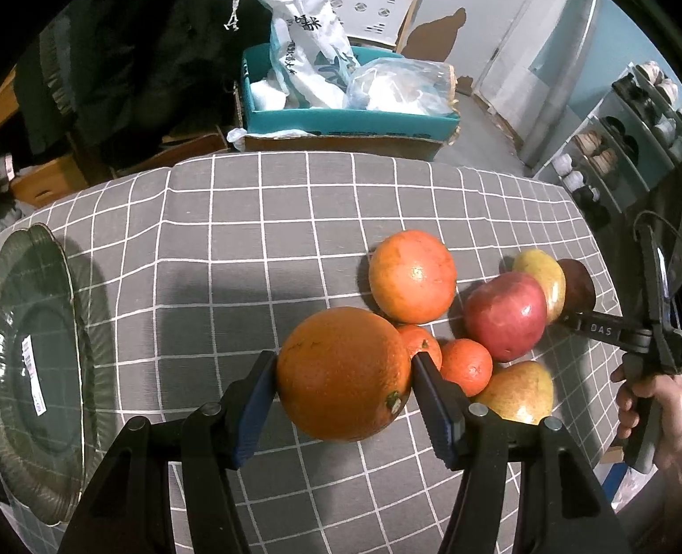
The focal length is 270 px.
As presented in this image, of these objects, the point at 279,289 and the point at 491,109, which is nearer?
the point at 279,289

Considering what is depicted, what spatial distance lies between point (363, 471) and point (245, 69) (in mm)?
520

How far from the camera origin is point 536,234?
29.6 centimetres

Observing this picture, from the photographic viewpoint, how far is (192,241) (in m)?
0.175

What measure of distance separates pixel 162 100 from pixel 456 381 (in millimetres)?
637

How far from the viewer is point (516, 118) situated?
118.7 centimetres

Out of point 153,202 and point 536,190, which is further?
point 536,190

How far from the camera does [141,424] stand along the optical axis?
57mm

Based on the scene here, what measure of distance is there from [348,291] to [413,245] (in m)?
0.062

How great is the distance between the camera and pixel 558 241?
0.994 ft

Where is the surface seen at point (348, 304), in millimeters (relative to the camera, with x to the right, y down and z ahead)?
(6, 20, 201)

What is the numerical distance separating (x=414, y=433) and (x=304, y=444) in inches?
3.19

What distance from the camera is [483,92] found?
1.289 metres

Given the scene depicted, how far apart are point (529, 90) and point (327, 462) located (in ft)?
6.100

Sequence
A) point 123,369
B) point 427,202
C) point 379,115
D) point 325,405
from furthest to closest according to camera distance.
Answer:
point 379,115 > point 427,202 > point 123,369 > point 325,405

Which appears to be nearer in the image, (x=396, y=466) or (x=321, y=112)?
(x=396, y=466)

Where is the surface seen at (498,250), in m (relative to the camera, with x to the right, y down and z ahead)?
(0.175, -0.031, 0.266)

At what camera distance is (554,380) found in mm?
216

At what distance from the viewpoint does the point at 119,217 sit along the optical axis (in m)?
0.169

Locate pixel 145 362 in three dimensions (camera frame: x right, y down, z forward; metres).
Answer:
(-0.123, 0.052, 0.132)

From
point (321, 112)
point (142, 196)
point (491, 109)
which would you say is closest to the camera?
point (142, 196)

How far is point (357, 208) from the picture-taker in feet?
0.759

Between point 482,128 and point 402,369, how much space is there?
158.6 centimetres
